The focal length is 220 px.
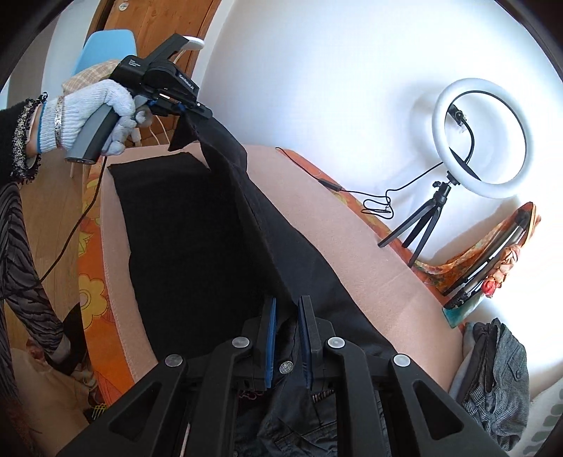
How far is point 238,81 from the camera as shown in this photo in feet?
2.823

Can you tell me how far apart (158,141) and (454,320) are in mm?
1706

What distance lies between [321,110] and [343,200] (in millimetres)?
321

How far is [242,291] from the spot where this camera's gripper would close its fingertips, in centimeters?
11.9

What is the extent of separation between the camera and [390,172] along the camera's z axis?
1.616 ft

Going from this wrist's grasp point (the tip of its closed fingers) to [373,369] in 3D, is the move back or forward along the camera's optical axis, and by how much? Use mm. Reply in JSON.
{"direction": "back", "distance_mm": 65}

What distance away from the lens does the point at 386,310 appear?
12.10 inches

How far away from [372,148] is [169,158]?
0.503 meters

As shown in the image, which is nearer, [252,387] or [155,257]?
[252,387]

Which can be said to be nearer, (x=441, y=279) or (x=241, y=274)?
(x=241, y=274)

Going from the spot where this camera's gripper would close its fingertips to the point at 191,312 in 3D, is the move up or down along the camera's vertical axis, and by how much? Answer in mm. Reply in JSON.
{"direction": "down", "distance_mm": 32}

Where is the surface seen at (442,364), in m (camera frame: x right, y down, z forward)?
(0.276, 0.210, 0.259)

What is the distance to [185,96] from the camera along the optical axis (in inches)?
7.85

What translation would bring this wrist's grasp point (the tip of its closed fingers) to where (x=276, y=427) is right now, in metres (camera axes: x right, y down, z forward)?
(-0.008, 0.130, 0.016)

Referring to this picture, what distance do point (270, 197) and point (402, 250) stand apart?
34.2cm

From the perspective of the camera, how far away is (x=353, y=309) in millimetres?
270

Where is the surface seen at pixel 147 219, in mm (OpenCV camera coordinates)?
(-190, -34, 256)

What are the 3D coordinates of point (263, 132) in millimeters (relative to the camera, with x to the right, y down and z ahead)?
(-87, -465, 810)

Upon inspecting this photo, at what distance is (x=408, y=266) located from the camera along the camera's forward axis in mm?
427

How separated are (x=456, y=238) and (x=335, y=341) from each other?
0.508 m

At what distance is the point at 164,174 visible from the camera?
33.9 centimetres

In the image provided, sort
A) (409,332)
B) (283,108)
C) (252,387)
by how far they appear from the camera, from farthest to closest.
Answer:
(283,108)
(409,332)
(252,387)

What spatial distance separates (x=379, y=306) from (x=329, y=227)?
0.590ft

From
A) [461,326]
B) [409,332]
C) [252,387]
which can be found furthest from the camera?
[461,326]

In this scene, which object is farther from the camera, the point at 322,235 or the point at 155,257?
the point at 322,235

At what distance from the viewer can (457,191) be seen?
37.2 centimetres

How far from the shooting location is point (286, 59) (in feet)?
2.035
